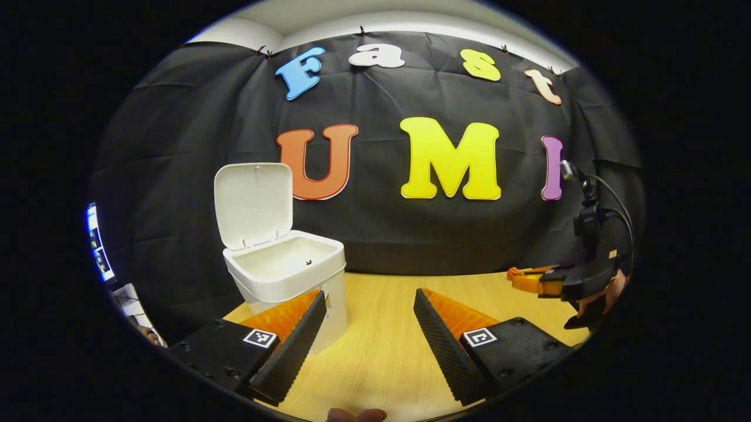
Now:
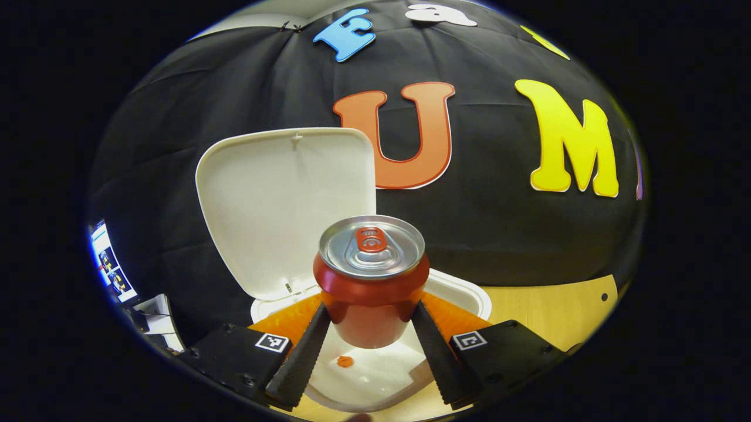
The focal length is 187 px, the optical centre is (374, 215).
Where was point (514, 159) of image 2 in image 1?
[392, 177]
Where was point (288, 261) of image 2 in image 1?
[246, 226]
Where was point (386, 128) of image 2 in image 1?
[309, 157]
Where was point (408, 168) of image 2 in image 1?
[320, 186]
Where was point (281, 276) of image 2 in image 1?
[242, 234]
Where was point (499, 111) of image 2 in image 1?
[385, 145]
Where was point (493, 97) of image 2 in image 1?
[384, 134]
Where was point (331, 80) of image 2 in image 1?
[279, 114]
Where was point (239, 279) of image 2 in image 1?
[223, 231]
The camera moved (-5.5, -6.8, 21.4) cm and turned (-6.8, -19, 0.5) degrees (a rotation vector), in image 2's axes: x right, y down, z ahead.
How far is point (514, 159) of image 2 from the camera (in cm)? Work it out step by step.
Same point in image 1: (392, 177)
Lens distortion: too large to triangulate
Depth by eye ~ 29.1 cm
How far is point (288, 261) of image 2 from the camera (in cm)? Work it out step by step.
Same point in image 1: (246, 226)
Lens distortion: too large to triangulate
Depth by eye ~ 17.2 cm
